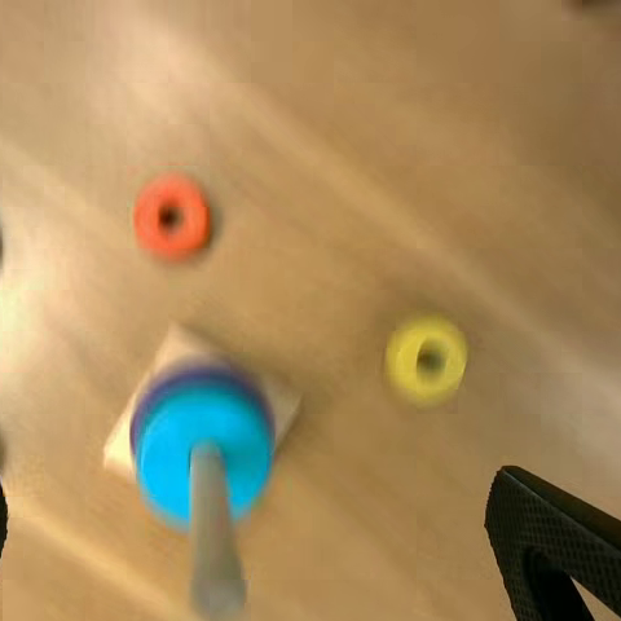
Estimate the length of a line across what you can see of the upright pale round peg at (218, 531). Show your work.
Actual span ≈ 1.3 cm
Edge pixels: (189, 533), (234, 531)
Span in pixels = sqrt((234 - 189)^2 + (533 - 531)^2) = 45 px
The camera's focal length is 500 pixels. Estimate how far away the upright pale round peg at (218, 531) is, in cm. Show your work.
Distance = focal length * actual span / span in pixels = 500 * 1.3 / 45 = 14.4 cm
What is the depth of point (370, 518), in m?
0.313
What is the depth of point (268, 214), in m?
0.302
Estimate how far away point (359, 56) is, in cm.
30.5
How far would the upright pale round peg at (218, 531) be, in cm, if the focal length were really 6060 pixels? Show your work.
Distance = focal length * actual span / span in pixels = 6060 * 1.3 / 45 = 175.1 cm
